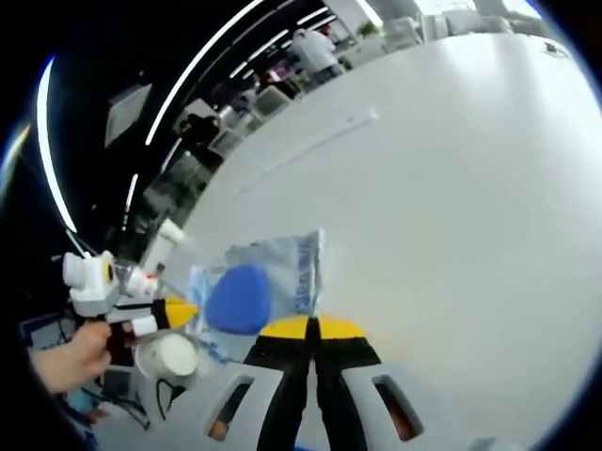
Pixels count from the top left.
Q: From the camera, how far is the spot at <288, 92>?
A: about 196.8 cm
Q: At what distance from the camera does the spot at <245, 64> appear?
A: about 305.2 cm
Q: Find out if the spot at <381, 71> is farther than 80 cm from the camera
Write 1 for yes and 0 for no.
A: 0
